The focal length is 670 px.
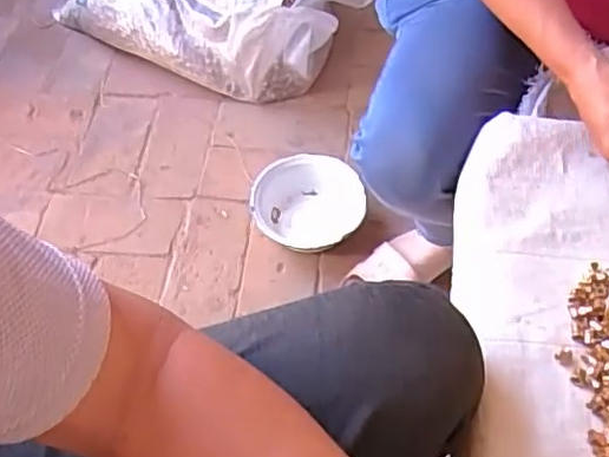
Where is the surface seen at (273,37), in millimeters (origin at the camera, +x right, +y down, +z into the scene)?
(-55, -338, 1176)

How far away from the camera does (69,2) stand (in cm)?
127.3

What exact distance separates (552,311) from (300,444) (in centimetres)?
26.8

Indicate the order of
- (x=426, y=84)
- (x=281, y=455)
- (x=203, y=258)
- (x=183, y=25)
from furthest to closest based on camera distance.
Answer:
(x=183, y=25), (x=203, y=258), (x=426, y=84), (x=281, y=455)

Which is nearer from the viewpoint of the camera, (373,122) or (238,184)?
(373,122)

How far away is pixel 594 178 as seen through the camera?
23.76 inches

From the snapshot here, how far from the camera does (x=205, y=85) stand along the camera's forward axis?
3.909 ft

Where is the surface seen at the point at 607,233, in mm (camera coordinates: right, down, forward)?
(254, 4, 564)

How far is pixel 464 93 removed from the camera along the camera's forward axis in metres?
0.640

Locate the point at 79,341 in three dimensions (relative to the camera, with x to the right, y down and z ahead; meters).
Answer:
(-0.106, 0.053, 0.319)

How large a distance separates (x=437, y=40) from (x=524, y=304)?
0.298 m

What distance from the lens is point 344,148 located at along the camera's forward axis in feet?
3.765

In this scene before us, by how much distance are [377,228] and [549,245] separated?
485 mm

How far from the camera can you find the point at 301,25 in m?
1.161

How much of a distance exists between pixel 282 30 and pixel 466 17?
544 millimetres

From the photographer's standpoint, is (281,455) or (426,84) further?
(426,84)

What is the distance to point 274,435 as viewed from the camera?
1.129 ft

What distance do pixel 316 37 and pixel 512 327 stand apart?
2.603ft

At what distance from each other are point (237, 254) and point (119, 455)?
0.692m

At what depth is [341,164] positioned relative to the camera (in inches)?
41.80

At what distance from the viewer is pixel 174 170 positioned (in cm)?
112.5

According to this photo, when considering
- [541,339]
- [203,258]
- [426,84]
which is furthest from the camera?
[203,258]
